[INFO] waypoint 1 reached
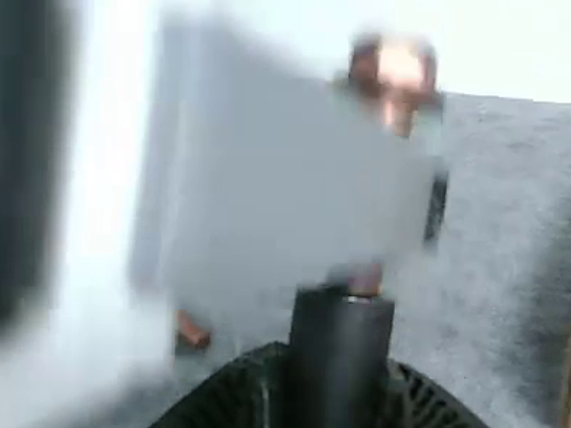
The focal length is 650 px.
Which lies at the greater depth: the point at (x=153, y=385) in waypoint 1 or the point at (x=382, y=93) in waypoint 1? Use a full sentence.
Of the pair the point at (x=153, y=385) in waypoint 1 and the point at (x=382, y=93) in waypoint 1, the one farther out is the point at (x=153, y=385) in waypoint 1.
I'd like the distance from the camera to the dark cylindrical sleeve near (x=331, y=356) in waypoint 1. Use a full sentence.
The dark cylindrical sleeve near (x=331, y=356) in waypoint 1 lies at roughly 113 mm from the camera.
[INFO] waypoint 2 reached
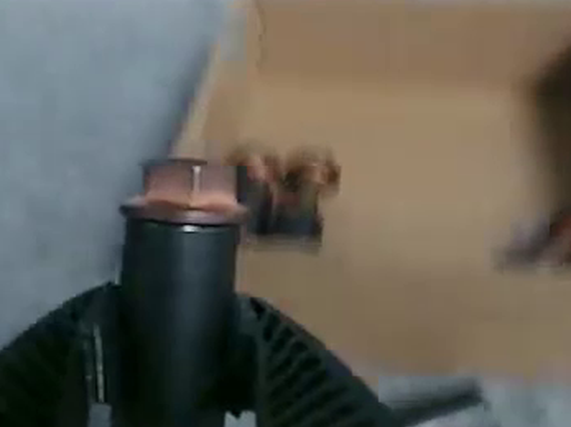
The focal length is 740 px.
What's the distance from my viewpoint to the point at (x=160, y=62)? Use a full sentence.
The z-distance from the camera to the point at (x=160, y=62) is 352 mm.
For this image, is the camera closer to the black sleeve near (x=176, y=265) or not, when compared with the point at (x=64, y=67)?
Yes
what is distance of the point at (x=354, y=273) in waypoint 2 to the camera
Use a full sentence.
From the lens, the point at (x=354, y=273) in waypoint 2 is about 192 mm away.
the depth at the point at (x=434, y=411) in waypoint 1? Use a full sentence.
From the lens, the point at (x=434, y=411) in waypoint 1 is about 105 mm away.
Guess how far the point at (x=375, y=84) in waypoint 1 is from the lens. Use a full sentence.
The point at (x=375, y=84) in waypoint 1 is at a depth of 109 mm.
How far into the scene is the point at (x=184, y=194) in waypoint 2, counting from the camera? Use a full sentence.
The camera sees the point at (x=184, y=194) in waypoint 2 at a depth of 117 mm.
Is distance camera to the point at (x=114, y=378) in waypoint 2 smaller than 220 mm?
Yes
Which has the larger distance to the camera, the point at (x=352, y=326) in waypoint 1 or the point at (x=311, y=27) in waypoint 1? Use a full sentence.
Between the point at (x=311, y=27) in waypoint 1 and the point at (x=352, y=326) in waypoint 1, the one that lies farther from the camera is the point at (x=311, y=27) in waypoint 1.
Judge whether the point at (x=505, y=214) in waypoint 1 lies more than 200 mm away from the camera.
Yes
